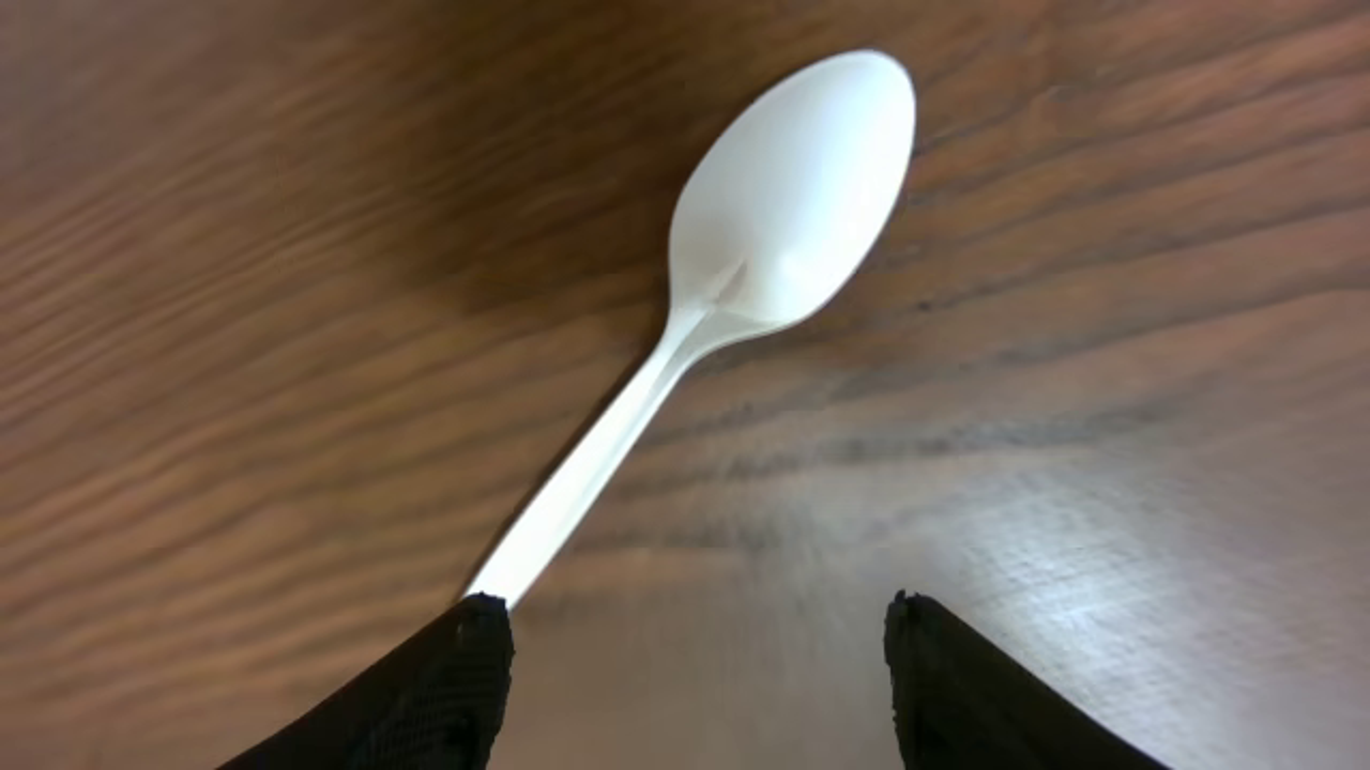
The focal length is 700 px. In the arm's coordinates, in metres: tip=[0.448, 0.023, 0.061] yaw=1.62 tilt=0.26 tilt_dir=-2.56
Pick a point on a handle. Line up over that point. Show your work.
Handle: pixel (559, 505)
Going straight down, the gripper lands at: (724, 469)
Gap right in the image ~ -0.039 m
Gap up in the image ~ -0.012 m
Image right, in the arm's axes = (cos(yaw), sin(yaw)) = (cos(1.62), sin(1.62)) = (-0.049, 0.999)
Image up, in the arm's axes = (-sin(yaw), cos(yaw)) = (-0.999, -0.049)
Move = gap right * image right + gap up * image up = -0.039 * (-0.049, 0.999) + (-0.012) * (-0.999, -0.049) = (0.014, -0.038) m
Goal = tip + move = (0.448, 0.023) + (0.014, -0.038) = (0.462, -0.015) m
Length of the move = sqrt(0.014**2 + (-0.038)**2) = 0.040 m
Lined up before the move (within 0.02 m)? 0.040 >= 0.02, so no
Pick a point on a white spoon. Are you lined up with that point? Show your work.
White spoon: pixel (793, 189)
Going straight down, the gripper lands at: (724, 469)
Gap right in the image ~ 0.013 m
Gap up in the image ~ 0.061 m
Image right, in the arm's axes = (cos(yaw), sin(yaw)) = (cos(1.62), sin(1.62)) = (-0.049, 0.999)
Image up, in the arm's axes = (-sin(yaw), cos(yaw)) = (-0.999, -0.049)
Move = gap right * image right + gap up * image up = 0.013 * (-0.049, 0.999) + 0.061 * (-0.999, -0.049) = (-0.062, 0.010) m
Goal = tip + move = (0.448, 0.023) + (-0.062, 0.010) = (0.386, 0.033) m
Length of the move = sqrt((-0.062)**2 + 0.010**2) = 0.063 m
Lined up (within 0.02 m)? 0.063 >= 0.02, so no
